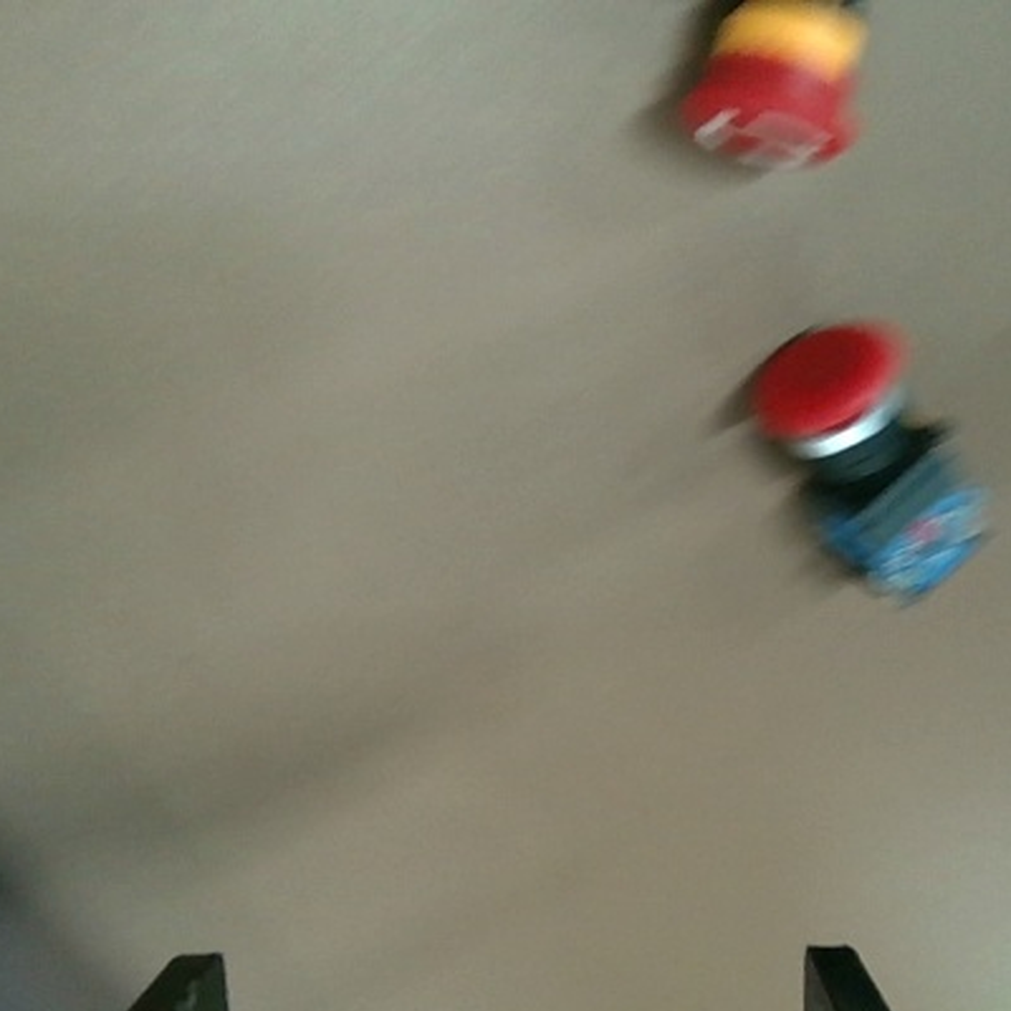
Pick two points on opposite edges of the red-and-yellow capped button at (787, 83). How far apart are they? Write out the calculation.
True size ≈ 3.5 cm
Endpoints: (700, 73), (855, 91)
Apparent size = √((855 − 700)² + (91 − 73)²) = 156 px
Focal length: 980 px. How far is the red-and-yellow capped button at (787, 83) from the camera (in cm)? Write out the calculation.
Distance = focal length × true size / apparent size = 980 × 3.5 / 156 = 22.0 cm
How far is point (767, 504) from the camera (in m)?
0.29
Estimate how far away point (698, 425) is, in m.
0.27
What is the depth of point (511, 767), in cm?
29.0
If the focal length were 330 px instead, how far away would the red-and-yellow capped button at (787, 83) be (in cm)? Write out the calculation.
Distance = focal length × true size / apparent size = 330 × 3.5 / 156 = 7.4 cm
